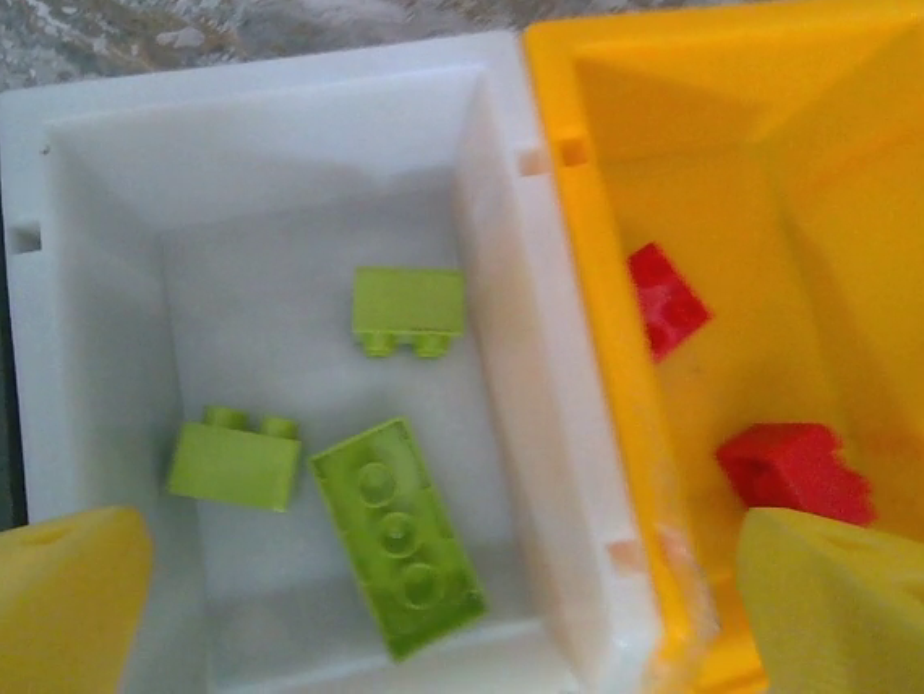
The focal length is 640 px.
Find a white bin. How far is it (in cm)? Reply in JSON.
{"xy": [192, 214], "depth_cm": 20.3}
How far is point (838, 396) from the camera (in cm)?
22.1
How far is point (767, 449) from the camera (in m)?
0.189
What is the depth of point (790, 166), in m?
0.226
